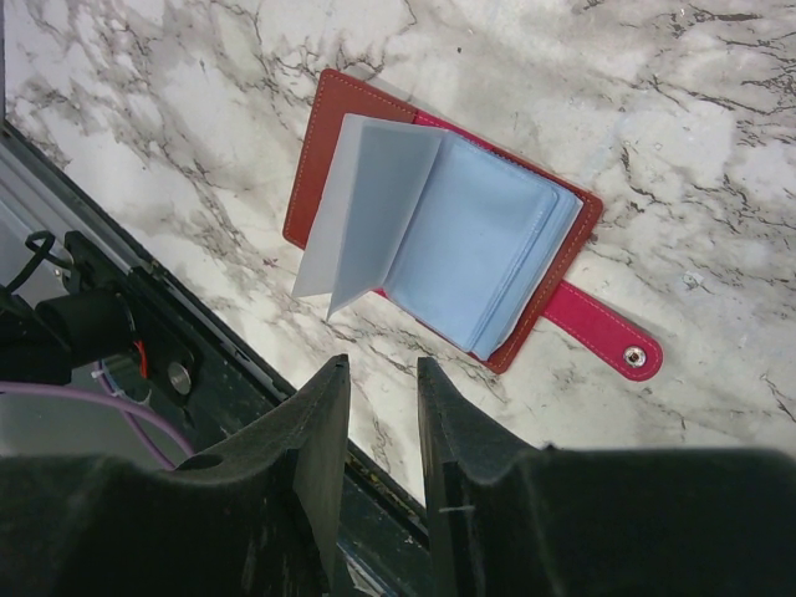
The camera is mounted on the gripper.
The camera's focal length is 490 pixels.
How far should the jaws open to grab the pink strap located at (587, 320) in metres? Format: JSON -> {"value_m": 0.020}
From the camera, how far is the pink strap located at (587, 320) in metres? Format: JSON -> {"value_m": 0.229}
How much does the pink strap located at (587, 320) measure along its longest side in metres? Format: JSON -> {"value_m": 0.057}
